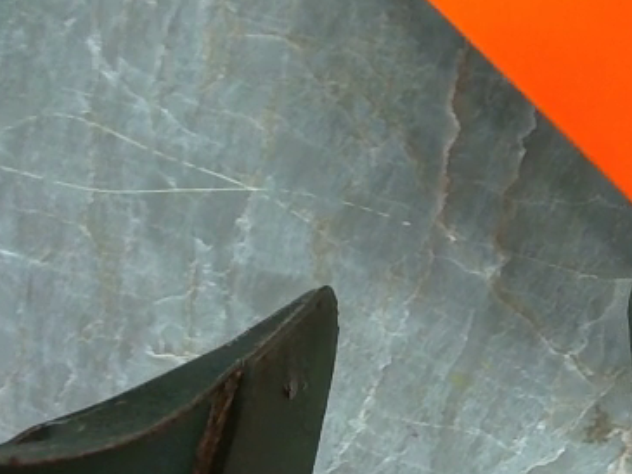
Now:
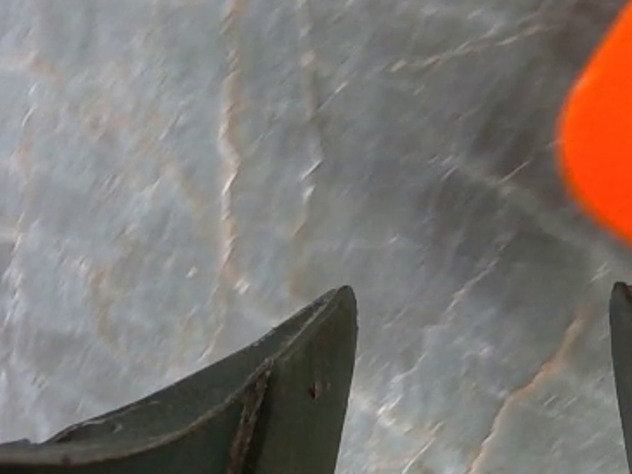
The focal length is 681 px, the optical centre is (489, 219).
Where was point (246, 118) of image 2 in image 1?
[473, 87]
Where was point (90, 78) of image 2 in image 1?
[337, 50]
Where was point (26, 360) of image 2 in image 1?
[245, 300]
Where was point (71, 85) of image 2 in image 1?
[319, 55]
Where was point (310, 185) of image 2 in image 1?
[524, 148]
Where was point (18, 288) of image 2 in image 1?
[247, 234]
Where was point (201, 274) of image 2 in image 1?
[415, 225]
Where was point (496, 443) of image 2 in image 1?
out of view
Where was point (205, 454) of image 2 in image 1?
on the gripper
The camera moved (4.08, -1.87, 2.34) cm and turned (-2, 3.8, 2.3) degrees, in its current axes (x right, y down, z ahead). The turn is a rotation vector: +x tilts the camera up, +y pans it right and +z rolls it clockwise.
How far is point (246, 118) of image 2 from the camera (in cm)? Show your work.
In image 1: (473, 87)
Lens distortion: small
With the camera's turn undone = (473, 87) rotated by (2, -3.8, -2.3) degrees = (422, 63)
Disparity in x = 422 − 246 = 176 px
Pixels from centre = 422 − 489 = -67 px
Depth = (focal length × move right − pixels from centre × move ahead) ÷ disparity = (681 × 4.08 − (-67) × 2.34) ÷ 176 = (2778.48 − (-156.78)) ÷ 176 = 2935.26 ÷ 176 = 16.7 cm
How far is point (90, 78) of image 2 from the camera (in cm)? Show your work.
In image 1: (337, 50)
Lens distortion: small
With the camera's turn undone = (337, 50) rotated by (2, -3.8, -2.3) degrees = (280, 29)
Disparity in x = 280 − 90 = 190 px
Pixels from centre = 280 − 489 = -209 px
Depth = (focal length × move right − pixels from centre × move ahead) ÷ disparity = (681 × 4.08 − (-209) × 2.34) ÷ 190 = (2778.48 − (-489.06)) ÷ 190 = 3267.54 ÷ 190 = 17.2 cm
